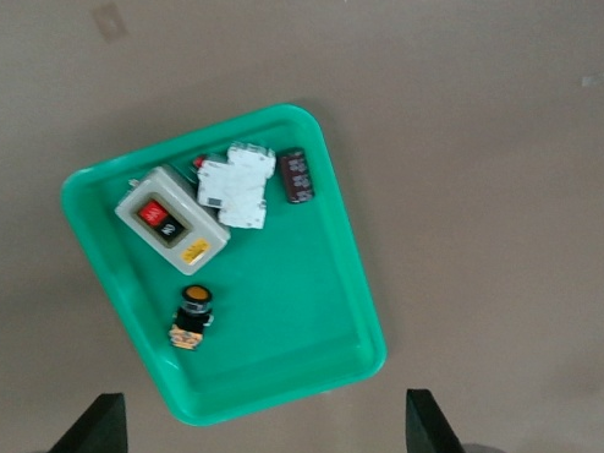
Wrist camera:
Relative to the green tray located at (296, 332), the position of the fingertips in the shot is lower.
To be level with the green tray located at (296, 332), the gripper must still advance 384 millimetres.
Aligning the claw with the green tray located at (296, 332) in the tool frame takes 7 millimetres right and 102 millimetres down.
